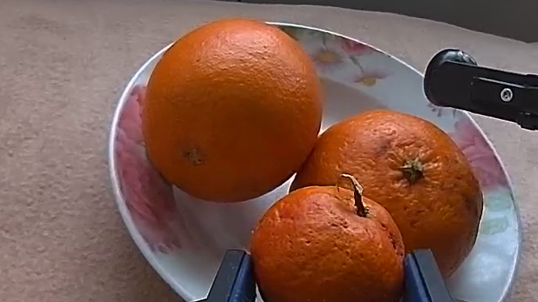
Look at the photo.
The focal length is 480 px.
(1) To switch this shot from landscape to portrait, suppose you rotate it a quarter turn to the right, clockwise. Would the brownish fruit at 327,249 then sit above or below the large orange at 231,104?
Solution: below
(2) After a 180-degree roll of the camera about its lens axis, is the brownish fruit at 327,249 pictured to the left or right of the large orange at 231,104?
Solution: left
(3) Working up from the photo's lower edge, would the large orange at 231,104 be met later than the brownish fruit at 327,249?
Solution: yes
